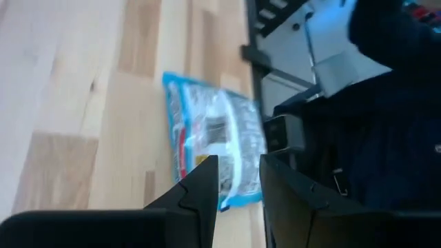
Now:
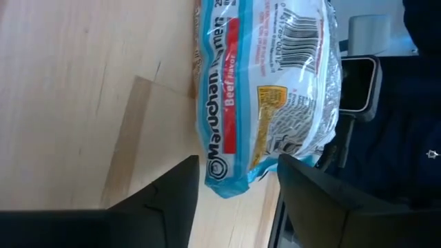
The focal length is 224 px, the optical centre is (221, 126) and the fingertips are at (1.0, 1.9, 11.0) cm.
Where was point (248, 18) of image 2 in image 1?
[189, 127]
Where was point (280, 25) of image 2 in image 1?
[204, 125]
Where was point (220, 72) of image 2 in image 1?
[178, 155]
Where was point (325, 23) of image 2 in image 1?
[230, 115]
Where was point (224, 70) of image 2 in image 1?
[180, 153]
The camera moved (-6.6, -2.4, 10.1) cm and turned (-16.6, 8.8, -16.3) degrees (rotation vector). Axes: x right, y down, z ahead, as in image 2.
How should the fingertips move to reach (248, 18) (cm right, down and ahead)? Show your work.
Match in image 1: (189, 127)
Lens distortion: small
With the camera's turn undone = (189, 127) rotated by (16.6, -8.8, 16.3) degrees = (161, 45)
Parallax in x = 161 - 248 = -87 px
Pixels from centre = 161 - 221 = -60 px
Depth = (focal length * move right - pixels from centre * move ahead) / parallax = (224 * (-6.6) - (-60) * 10.1) / (-87) = (-1478.4 - (-606)) / (-87) = -872.4 / (-87) = 10.0 cm
Right of the camera = (x - centre x) * depth / focal length = (248 - 221) * 10.0 / 224 = 1.2 cm
Down from the camera = (y - centre y) * depth / focal length = (18 - 126) * 10.0 / 224 = -4.8 cm
From the fingertips = (right, down, depth) - fingertips = (1.2, -4.8, 10.0) - (1.0, 1.9, 11.0) = (0.2, -6.7, -1.0) cm
If I closed now, would that point be between the fingertips? no
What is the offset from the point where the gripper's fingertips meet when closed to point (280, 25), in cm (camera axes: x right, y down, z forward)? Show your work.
Match in image 1: (204, 125)
Lens distortion: small
With the camera's turn undone = (204, 125) rotated by (16.6, -8.8, 16.3) degrees = (178, 48)
Parallax in x = 178 - 280 = -102 px
Pixels from centre = 178 - 221 = -43 px
Depth = (focal length * move right - pixels from centre * move ahead) / parallax = (224 * (-6.6) - (-43) * 10.1) / (-102) = (-1478.4 - (-434.3)) / (-102) = -1044.1 / (-102) = 10.2 cm
Right of the camera = (x - centre x) * depth / focal length = (280 - 221) * 10.2 / 224 = 2.7 cm
Down from the camera = (y - centre y) * depth / focal length = (25 - 126) * 10.2 / 224 = -4.6 cm
From the fingertips = (right, down, depth) - fingertips = (2.7, -4.6, 10.2) - (1.0, 1.9, 11.0) = (1.7, -6.5, -0.8) cm
If I closed now, would that point be between the fingertips? no
